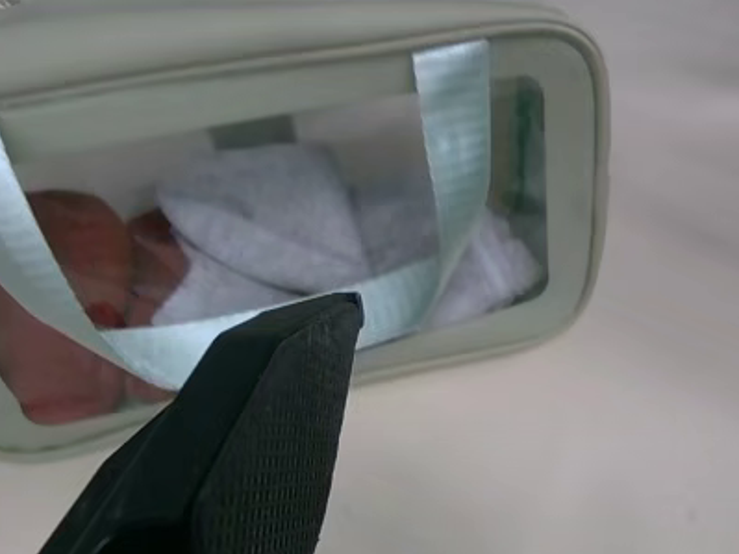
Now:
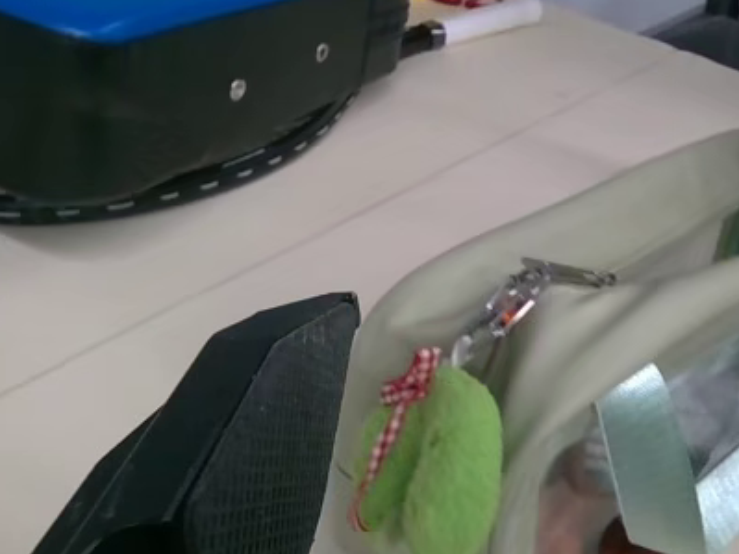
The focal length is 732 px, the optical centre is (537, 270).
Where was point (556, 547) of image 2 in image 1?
moved
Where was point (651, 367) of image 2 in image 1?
moved
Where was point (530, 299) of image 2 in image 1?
moved
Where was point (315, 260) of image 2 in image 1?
hidden
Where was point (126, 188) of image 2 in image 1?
hidden
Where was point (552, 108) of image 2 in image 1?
out of view
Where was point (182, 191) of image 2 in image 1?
hidden
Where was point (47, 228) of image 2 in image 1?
hidden
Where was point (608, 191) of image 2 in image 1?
moved
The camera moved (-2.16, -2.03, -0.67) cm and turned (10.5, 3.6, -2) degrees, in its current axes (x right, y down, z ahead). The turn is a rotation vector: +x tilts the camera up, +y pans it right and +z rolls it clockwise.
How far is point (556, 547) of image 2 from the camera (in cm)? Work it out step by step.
Same point in image 1: it moved, so can't triangulate
Estimated depth ≈ 21.9 cm
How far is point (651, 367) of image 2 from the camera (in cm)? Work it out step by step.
Same point in image 1: it moved, so can't triangulate
Estimated depth ≈ 20.4 cm
